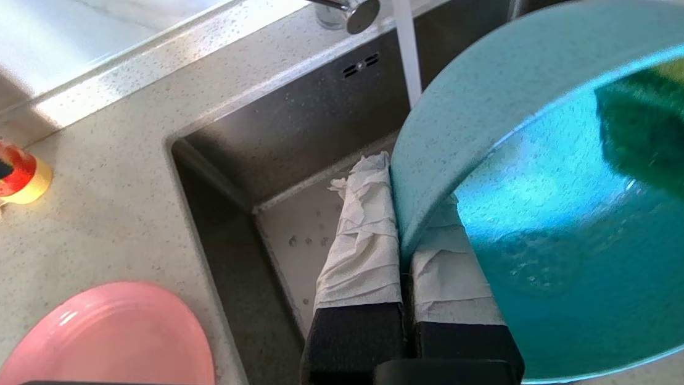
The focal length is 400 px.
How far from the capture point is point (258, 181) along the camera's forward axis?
612mm

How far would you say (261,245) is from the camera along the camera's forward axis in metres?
0.627

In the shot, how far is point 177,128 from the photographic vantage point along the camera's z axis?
1.594 feet

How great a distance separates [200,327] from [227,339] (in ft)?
0.097

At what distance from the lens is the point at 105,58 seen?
0.486 meters

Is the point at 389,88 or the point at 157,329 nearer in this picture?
the point at 157,329

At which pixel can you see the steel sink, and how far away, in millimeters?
(302, 128), 567 millimeters

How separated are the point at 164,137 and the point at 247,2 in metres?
0.197

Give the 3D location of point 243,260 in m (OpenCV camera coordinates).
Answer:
(-0.124, 0.086, 0.514)

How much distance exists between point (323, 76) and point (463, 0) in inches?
8.03

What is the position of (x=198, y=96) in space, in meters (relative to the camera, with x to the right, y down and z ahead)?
(-0.179, -0.120, 0.502)

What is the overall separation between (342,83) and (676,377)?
45.2 centimetres

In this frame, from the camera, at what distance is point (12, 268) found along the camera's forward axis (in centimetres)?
43.2

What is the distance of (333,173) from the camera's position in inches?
26.43

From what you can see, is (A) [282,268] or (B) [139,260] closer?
(B) [139,260]

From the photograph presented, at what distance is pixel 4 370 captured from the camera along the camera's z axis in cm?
34.5

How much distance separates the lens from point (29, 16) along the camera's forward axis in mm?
421

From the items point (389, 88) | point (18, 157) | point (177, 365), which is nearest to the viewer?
point (177, 365)
